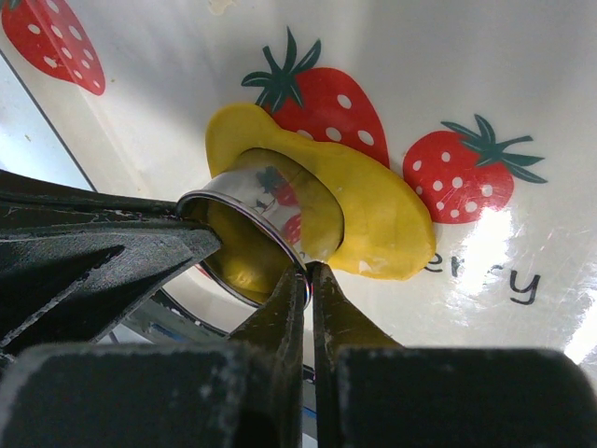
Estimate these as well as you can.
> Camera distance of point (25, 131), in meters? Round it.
0.28 meters
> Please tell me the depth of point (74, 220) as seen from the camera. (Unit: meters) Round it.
0.13 meters
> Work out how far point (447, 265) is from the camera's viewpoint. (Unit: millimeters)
144 millimeters
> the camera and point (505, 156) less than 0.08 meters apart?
no
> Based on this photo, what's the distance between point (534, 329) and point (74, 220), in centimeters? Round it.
16 centimeters
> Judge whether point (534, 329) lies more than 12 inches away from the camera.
no
